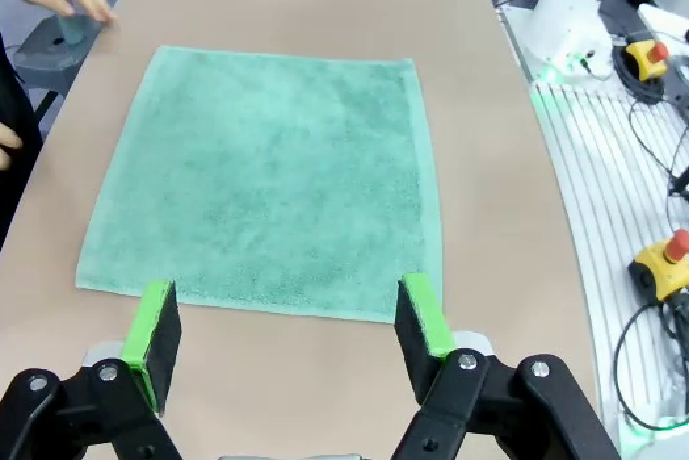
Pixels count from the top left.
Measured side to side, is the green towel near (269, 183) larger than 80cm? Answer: No
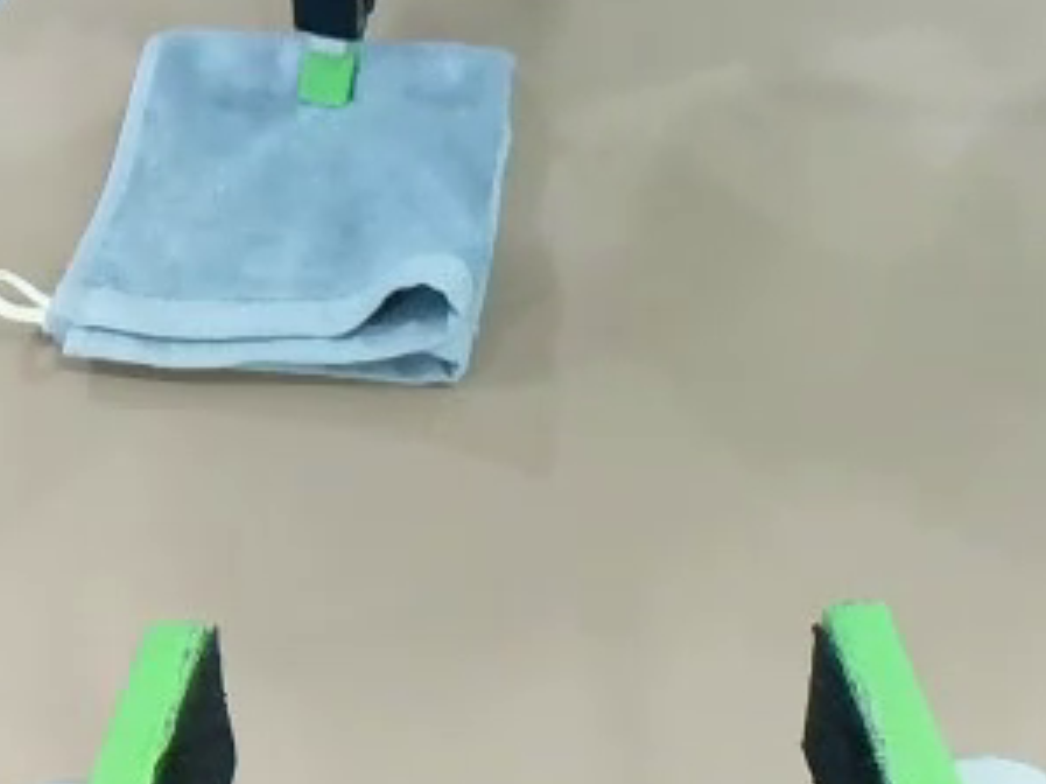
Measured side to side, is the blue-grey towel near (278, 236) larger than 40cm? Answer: No
